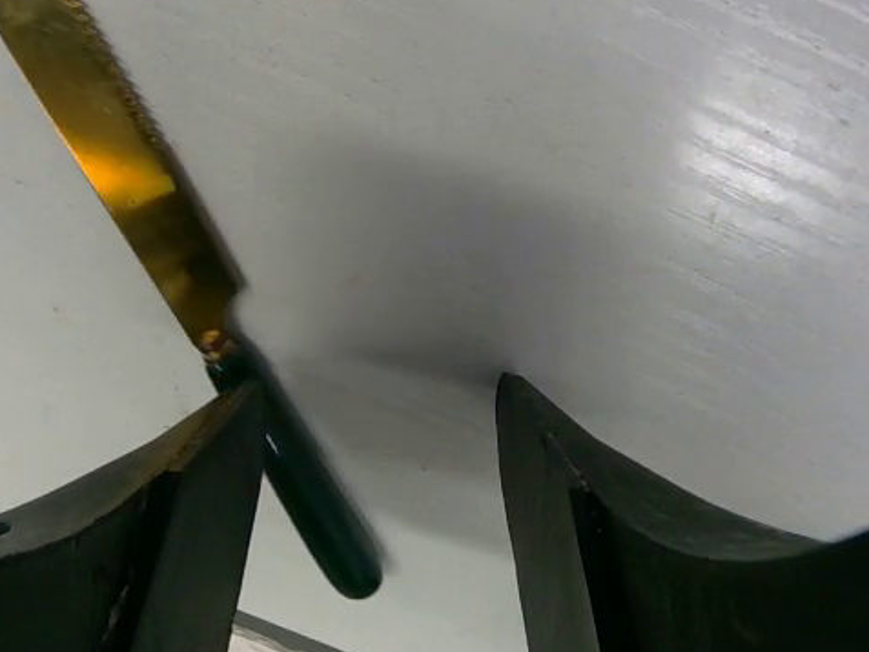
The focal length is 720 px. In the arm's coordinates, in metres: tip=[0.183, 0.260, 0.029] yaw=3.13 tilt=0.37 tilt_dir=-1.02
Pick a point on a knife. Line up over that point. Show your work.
Knife: at (112, 130)
Spot straight below the gripper: (387, 373)
Error right in the image ~ -0.050 m
Error up in the image ~ 0.052 m
Image right, in the arm's axes = (cos(yaw), sin(yaw)) = (cos(3.13), sin(3.13)) = (-1.000, 0.012)
Image up, in the arm's axes = (-sin(yaw), cos(yaw)) = (-0.012, -1.000)
Move = error right * image right + error up * image up = -0.050 * (-1.000, 0.012) + 0.052 * (-0.012, -1.000) = (0.049, -0.053) m
New position = tip + move = (0.183, 0.260) + (0.049, -0.053) = (0.232, 0.207) m
Length of the move = sqrt(0.049**2 + (-0.053)**2) = 0.072 m
Lined up before the move (within 0.02 m)? 0.072 >= 0.02, so no
